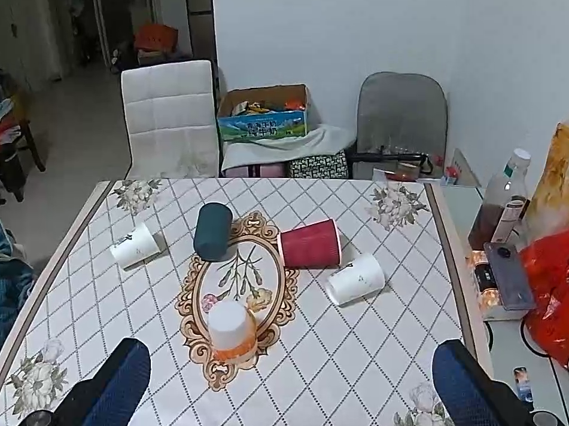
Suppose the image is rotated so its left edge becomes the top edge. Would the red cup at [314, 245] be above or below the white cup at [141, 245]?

below

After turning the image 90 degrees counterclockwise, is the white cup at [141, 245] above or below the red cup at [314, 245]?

below

